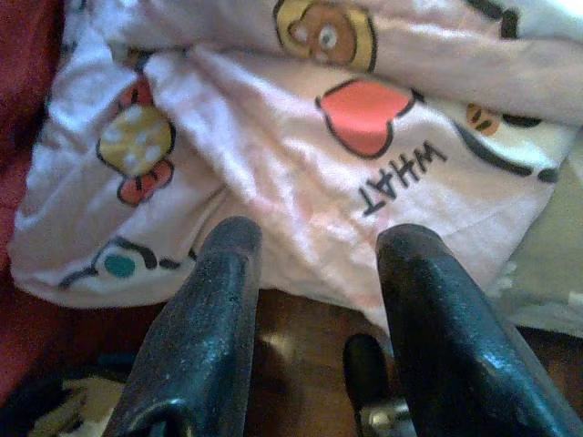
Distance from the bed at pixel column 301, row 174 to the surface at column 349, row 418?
53.8 centimeters
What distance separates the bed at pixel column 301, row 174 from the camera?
25.9 centimeters
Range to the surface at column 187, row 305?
6.3 centimeters
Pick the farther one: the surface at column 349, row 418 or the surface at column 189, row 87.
The surface at column 349, row 418
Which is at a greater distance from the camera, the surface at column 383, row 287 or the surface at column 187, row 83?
The surface at column 187, row 83
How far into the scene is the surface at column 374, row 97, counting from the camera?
25.6 centimeters
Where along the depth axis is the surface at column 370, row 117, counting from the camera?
25.3 centimeters
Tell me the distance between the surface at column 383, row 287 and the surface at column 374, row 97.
18.9 centimeters
